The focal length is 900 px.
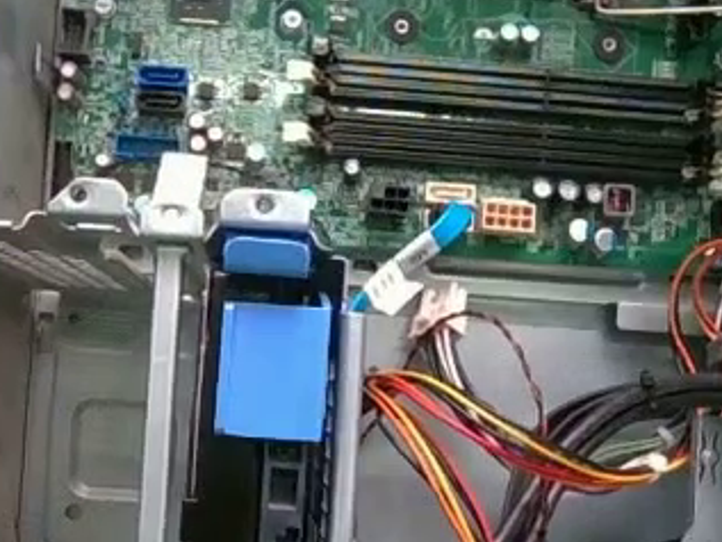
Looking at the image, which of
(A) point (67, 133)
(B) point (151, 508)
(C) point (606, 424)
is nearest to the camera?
(B) point (151, 508)

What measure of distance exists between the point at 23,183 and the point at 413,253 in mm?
131

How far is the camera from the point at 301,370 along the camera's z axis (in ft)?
0.581

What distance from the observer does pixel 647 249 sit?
0.337 metres

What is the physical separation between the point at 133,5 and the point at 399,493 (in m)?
0.200

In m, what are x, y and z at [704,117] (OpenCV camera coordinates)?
(0.120, -0.053, 0.332)

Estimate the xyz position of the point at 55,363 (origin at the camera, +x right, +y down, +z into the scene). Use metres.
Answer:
(-0.112, 0.034, 0.322)

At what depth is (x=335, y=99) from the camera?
0.325 meters

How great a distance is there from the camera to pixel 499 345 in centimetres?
33.7

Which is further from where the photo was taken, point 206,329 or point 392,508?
point 392,508

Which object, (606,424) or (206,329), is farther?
(606,424)

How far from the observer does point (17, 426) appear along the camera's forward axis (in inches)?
11.78

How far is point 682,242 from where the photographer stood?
0.338 metres

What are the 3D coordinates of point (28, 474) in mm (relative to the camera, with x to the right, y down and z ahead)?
(-121, 74, 315)

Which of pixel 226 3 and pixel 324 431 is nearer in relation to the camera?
pixel 324 431

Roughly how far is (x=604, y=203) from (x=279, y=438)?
7.57 inches

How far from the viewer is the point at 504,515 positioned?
27.4cm

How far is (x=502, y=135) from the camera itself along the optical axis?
32.9cm

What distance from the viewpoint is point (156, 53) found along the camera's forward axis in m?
0.324

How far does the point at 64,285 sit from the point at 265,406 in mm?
158

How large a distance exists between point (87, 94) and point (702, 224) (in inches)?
8.91

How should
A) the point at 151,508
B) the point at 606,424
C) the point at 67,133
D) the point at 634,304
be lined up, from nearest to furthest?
the point at 151,508
the point at 606,424
the point at 67,133
the point at 634,304

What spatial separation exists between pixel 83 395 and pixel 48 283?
47 mm
